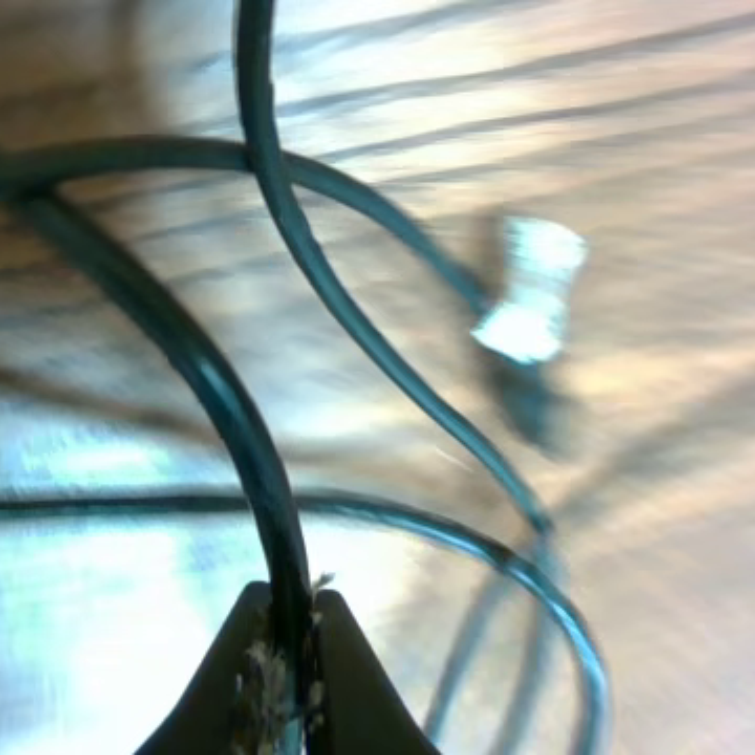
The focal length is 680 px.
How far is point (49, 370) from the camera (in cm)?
10.6
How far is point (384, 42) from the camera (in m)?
0.101
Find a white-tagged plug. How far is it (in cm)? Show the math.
Location: (523, 328)
Endpoints: (512, 359), (550, 222)
Size in the image = √((550 − 512)² + (359 − 222)²) = 142 px
True size ≈ 2.7 cm
Depth = focal length × true size ÷ size in the image = 680 × 2.7 ÷ 142 = 12.9 cm
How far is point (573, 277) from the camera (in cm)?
13.0
